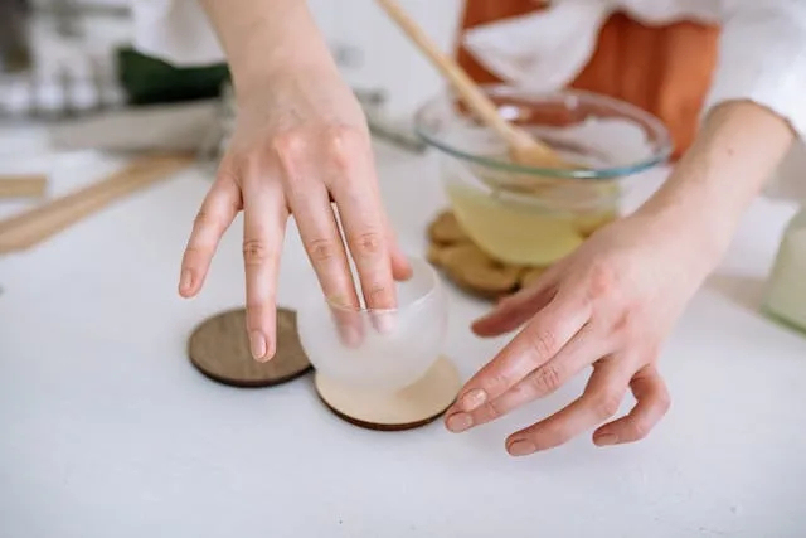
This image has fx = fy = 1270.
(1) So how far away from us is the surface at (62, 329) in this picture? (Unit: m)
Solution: 0.875
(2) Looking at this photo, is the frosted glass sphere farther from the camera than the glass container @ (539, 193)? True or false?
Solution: false
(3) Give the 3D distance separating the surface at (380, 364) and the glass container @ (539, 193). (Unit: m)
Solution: 0.217
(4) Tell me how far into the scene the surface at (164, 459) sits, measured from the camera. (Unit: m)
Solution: 0.766
